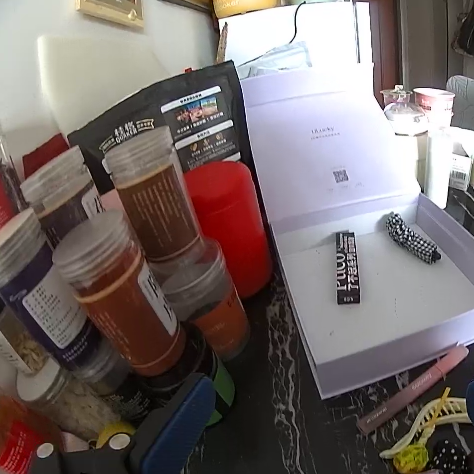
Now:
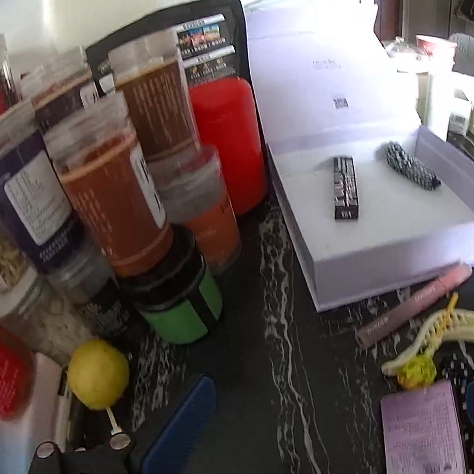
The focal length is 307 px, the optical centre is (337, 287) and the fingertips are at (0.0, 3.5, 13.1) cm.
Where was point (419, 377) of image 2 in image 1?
[412, 464]
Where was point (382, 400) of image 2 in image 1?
out of view
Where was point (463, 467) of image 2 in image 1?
out of view
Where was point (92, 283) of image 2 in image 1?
[114, 377]
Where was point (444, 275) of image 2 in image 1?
[441, 358]
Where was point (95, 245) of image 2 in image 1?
[114, 348]
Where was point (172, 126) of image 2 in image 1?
[174, 230]
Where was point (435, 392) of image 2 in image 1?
out of view
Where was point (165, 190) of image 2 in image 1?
[173, 293]
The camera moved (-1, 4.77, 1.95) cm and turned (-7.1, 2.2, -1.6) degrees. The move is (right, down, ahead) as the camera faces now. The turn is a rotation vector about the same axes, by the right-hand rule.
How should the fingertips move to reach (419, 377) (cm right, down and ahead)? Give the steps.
Match in image 1: (412, 464)
Lens distortion: too large to triangulate
Estimated depth: about 19.3 cm
Right of the camera: about 5.5 cm
Down from the camera: about 6.0 cm
Offset = (right, down, depth) - fingertips = (5.5, 6.0, 19.3) - (0.0, 3.5, 13.1) = (5.5, 2.5, 6.2) cm
Between the fingers? no
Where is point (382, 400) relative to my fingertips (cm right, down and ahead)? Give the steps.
Match in image 1: out of view, so can't triangulate
Estimated depth: about 19.4 cm
Right of the camera: about 3.0 cm
Down from the camera: about 7.6 cm
Offset = (right, down, depth) - fingertips = (3.0, 7.6, 19.4) - (0.0, 3.5, 13.1) = (3.0, 4.1, 6.3) cm
Between the fingers? no
